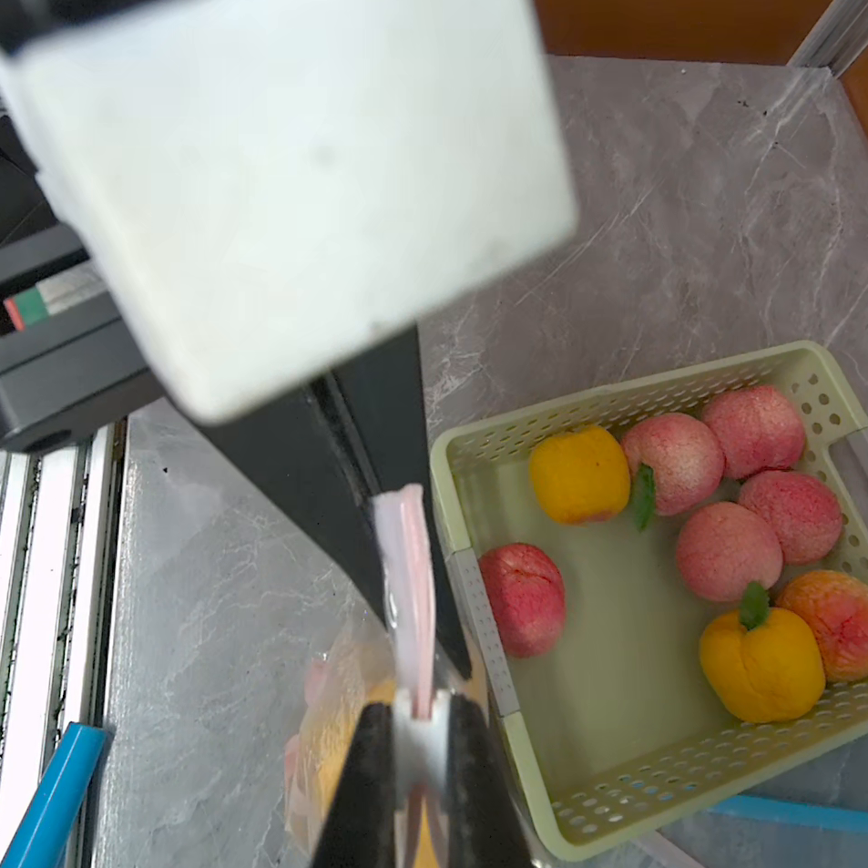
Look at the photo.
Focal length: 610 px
<question>As seen in the photo, which lies farther from the camera: the pink zipper strip seen at 410,546 or the spare peach seen at 729,549?</question>
<answer>spare peach</answer>
<question>Give your best guess for how wide the spare peach seen at 729,549 is. (Unit: millimetres) Just the number.</question>
<answer>62</answer>
